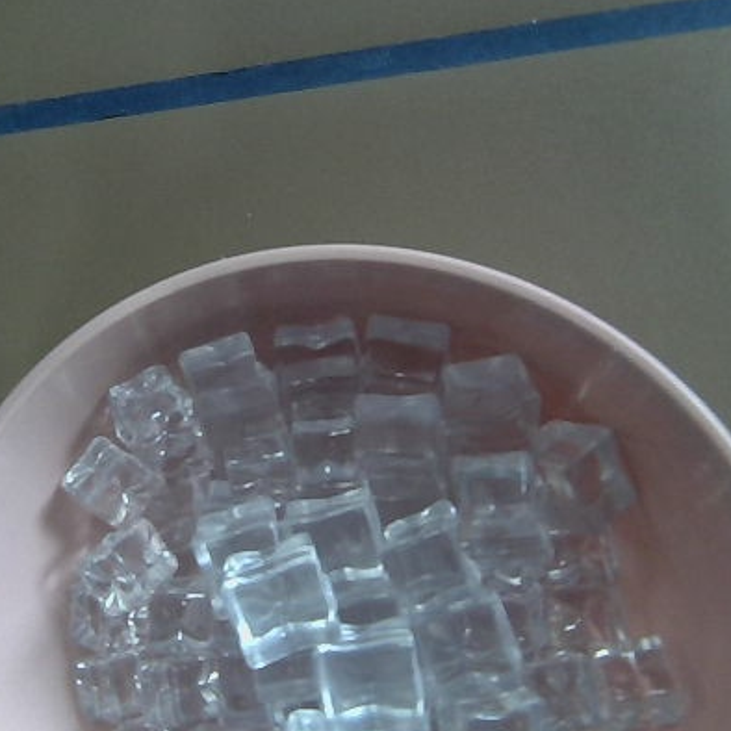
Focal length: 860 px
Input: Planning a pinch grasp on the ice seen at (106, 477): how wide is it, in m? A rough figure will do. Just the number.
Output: 0.02
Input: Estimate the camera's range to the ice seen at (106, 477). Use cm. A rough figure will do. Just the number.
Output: 24
